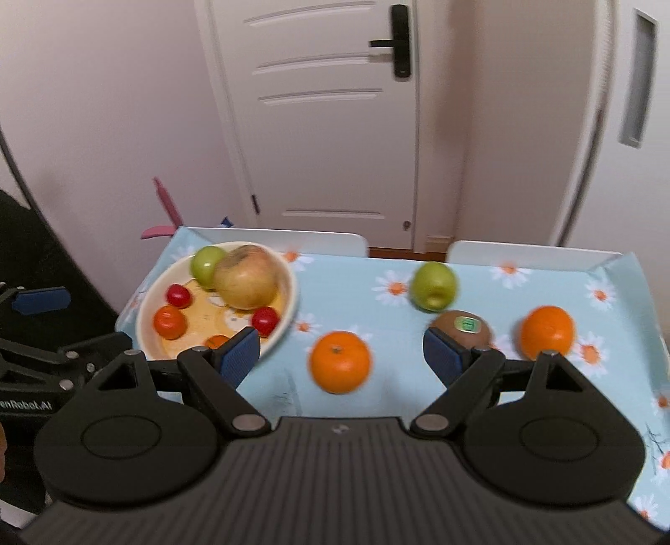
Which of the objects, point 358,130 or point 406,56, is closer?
point 406,56

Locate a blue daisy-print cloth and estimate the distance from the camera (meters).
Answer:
[523,293], 0.333 meters

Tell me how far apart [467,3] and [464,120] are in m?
0.457

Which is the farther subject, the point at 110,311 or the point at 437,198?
the point at 437,198

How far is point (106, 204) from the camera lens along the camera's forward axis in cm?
69.5

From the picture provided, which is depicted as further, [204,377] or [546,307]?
[546,307]

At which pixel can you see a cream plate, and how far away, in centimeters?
[144, 323], 31.4 centimeters

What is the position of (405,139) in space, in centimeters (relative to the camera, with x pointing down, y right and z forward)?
(-45.8, 25.7, 113.5)

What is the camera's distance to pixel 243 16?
34.68 inches

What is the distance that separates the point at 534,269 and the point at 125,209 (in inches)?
39.39

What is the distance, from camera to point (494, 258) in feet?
1.184

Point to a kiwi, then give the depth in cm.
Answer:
(460,329), 27.1 cm

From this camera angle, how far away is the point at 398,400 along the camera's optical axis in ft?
0.860

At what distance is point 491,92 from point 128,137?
104.8cm

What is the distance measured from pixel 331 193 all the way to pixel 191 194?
1.986 ft

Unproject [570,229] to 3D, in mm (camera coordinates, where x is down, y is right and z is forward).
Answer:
(-44, 360, 388)

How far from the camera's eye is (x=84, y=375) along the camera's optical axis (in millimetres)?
114

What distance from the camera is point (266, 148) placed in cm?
126.9

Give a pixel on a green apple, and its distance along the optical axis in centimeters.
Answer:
[433,286], 30.7 centimeters

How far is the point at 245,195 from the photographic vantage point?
4.777 feet

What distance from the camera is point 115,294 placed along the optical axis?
74.9 cm
